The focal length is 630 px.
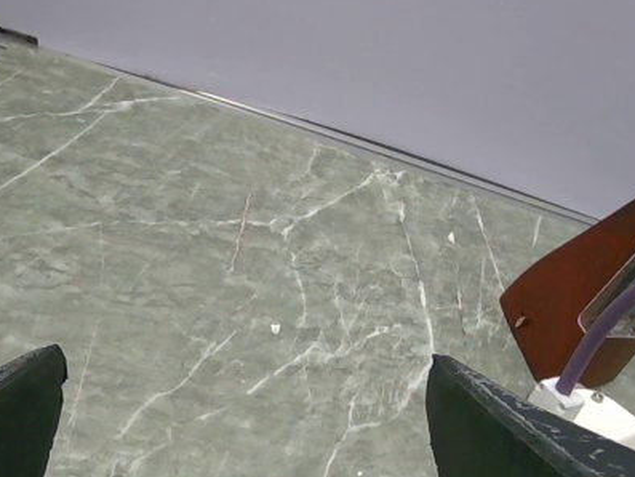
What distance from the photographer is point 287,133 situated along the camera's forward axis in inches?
27.85

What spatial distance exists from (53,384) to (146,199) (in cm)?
44.6

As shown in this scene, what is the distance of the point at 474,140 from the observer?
757mm

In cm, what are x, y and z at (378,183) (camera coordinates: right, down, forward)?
(6.5, -5.9, 70.3)

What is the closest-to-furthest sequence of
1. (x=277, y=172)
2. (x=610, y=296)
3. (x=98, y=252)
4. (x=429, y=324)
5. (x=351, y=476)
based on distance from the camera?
1. (x=351, y=476)
2. (x=98, y=252)
3. (x=610, y=296)
4. (x=429, y=324)
5. (x=277, y=172)

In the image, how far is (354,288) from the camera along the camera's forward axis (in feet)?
1.909

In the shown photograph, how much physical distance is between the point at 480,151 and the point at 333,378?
0.383 m

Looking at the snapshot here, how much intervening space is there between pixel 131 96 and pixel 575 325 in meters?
0.484

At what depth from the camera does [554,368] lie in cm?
56.6

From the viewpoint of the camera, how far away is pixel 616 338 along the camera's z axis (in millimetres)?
536

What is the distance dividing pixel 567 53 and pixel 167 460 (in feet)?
1.843

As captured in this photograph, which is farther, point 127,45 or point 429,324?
point 127,45

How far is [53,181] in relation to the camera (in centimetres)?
54.2

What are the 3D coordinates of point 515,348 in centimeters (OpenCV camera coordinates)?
(18.7, 10.5, 60.3)

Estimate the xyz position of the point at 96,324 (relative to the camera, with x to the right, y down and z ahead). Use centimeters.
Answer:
(-16.8, 6.5, 46.2)

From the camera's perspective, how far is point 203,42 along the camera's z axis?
2.242 feet

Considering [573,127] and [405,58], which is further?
[573,127]

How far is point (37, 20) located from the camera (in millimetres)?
666

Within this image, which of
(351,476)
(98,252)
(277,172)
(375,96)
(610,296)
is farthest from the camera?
(375,96)

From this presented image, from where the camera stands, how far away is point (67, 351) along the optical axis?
0.439 meters

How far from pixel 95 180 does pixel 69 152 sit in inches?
1.59

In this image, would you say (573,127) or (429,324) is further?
(573,127)

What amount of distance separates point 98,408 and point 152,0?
1.419ft
